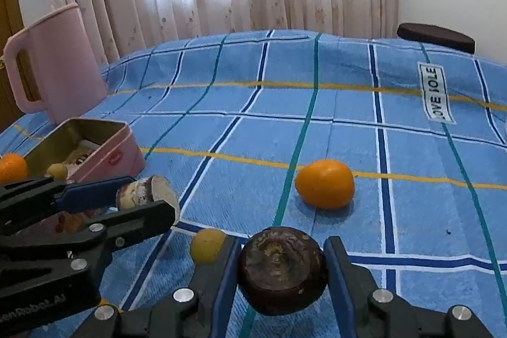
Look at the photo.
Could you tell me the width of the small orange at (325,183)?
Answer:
Around 41mm, I'd say.
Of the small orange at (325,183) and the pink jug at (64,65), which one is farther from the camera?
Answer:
Farther: the pink jug
